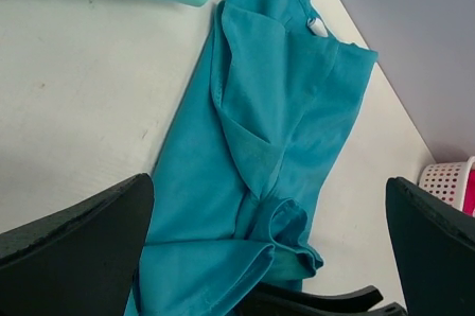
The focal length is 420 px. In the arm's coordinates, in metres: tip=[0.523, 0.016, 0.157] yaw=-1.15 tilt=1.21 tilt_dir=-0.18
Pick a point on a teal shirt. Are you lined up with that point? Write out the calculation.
Teal shirt: pixel (266, 119)
Spot straight below the gripper: (65, 163)
Error right in the image: about 0.128 m
Error up in the image: about 0.028 m
Image right, in the arm's axes = (cos(yaw), sin(yaw)) = (cos(-1.15), sin(-1.15)) = (0.408, -0.913)
Image up, in the arm's axes = (-sin(yaw), cos(yaw)) = (0.913, 0.408)
Move = error right * image right + error up * image up = 0.128 * (0.408, -0.913) + 0.028 * (0.913, 0.408) = (0.078, -0.105) m
Goal = tip + move = (0.523, 0.016) + (0.078, -0.105) = (0.601, -0.089) m
Distance to move = sqrt(0.078^2 + (-0.105)^2) = 0.131 m
Lined up (within 0.02 m)? 0.131 >= 0.02, so no
